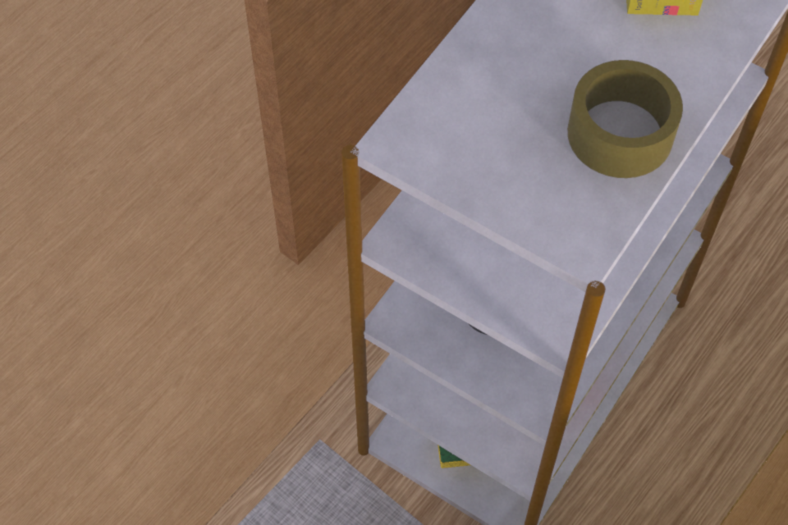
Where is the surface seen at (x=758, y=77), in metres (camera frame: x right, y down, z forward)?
(0.405, -0.206, 1.484)

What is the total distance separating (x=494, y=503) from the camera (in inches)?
70.45

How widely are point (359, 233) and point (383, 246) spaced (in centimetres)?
4.9

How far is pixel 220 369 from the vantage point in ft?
9.496

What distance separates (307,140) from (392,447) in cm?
100.7

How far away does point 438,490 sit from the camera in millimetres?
1798

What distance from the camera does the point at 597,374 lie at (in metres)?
1.496

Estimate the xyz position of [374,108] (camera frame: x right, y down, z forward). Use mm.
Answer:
(-42, -331, 2869)

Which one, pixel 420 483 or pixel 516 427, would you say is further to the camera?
pixel 420 483

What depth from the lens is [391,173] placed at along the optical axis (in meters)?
1.206

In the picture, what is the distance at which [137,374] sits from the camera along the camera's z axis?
2888 millimetres

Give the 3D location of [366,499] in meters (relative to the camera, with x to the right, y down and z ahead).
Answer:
(-0.037, 0.322, 1.806)

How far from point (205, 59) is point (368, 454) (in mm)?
1724

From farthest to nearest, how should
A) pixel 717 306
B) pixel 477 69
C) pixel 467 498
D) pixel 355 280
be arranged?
pixel 717 306
pixel 467 498
pixel 355 280
pixel 477 69

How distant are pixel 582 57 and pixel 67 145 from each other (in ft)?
7.035

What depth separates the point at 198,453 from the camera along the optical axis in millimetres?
2798

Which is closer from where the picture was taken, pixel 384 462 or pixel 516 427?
pixel 516 427

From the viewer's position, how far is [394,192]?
3125 mm

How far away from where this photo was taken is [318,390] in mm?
2870

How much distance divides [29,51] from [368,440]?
75.64 inches

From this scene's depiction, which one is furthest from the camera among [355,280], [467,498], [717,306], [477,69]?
[717,306]

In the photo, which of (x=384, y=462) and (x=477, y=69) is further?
(x=384, y=462)

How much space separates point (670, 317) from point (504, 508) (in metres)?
0.387
